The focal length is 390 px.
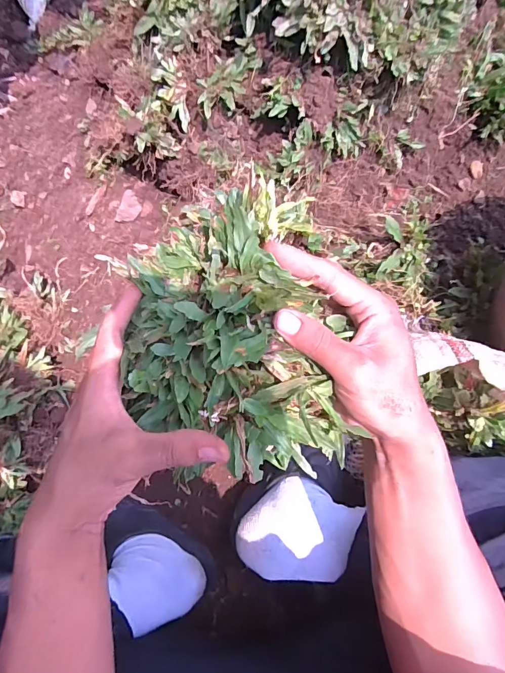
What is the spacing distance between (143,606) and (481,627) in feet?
1.14

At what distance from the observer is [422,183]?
594 mm

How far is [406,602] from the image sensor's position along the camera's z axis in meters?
0.29

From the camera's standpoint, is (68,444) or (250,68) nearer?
(68,444)

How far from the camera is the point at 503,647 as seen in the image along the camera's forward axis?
28.2 cm

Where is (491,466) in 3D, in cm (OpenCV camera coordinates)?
(22.6, 12.3, 37.0)

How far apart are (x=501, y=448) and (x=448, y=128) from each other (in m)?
0.46

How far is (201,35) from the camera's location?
0.50m

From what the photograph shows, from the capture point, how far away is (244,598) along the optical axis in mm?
556

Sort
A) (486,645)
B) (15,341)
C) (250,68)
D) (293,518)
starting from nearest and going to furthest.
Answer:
(486,645) → (293,518) → (250,68) → (15,341)

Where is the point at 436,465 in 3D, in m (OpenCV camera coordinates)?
(0.125, 0.087, 0.265)

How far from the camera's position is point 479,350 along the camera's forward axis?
0.43 m

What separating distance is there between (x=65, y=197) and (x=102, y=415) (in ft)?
1.82

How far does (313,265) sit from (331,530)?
304 mm

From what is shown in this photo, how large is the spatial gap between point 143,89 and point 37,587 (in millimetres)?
581

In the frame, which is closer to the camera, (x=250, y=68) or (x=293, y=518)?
(x=293, y=518)

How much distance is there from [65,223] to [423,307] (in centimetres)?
58.2

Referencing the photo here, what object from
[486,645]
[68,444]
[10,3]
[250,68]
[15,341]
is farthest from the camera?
[10,3]

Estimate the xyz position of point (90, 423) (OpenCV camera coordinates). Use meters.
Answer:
(-0.103, 0.055, 0.248)

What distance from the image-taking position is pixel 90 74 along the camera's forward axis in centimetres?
66.7

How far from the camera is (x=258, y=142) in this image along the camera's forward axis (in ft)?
1.82

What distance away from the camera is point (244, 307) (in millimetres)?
254

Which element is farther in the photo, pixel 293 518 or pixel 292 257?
pixel 293 518
